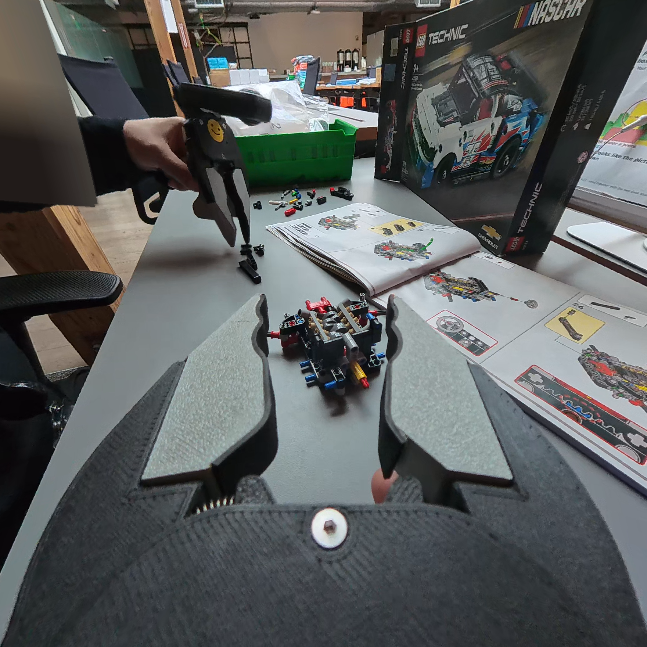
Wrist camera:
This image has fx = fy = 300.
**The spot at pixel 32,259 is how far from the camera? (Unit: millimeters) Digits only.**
870

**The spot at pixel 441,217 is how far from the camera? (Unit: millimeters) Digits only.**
509

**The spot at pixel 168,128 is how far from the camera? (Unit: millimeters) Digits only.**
378

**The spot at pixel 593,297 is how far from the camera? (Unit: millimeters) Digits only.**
307

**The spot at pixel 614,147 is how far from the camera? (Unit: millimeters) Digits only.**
342

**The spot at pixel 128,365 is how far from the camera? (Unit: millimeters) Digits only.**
268

